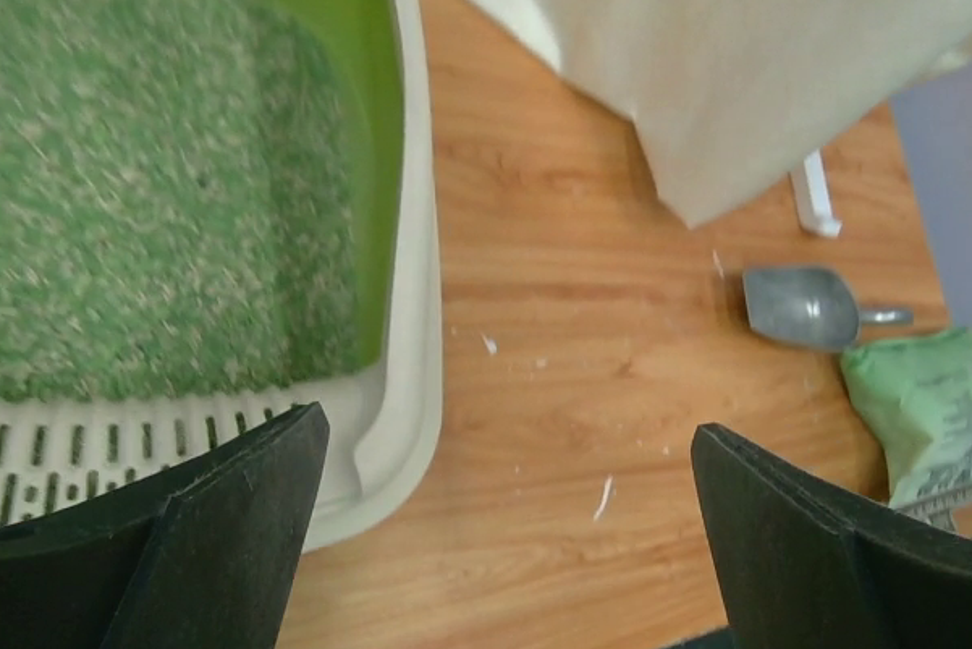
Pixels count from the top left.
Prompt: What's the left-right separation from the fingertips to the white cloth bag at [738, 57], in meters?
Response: right by 0.147

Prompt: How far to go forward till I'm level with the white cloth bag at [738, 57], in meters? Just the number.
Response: 0.342

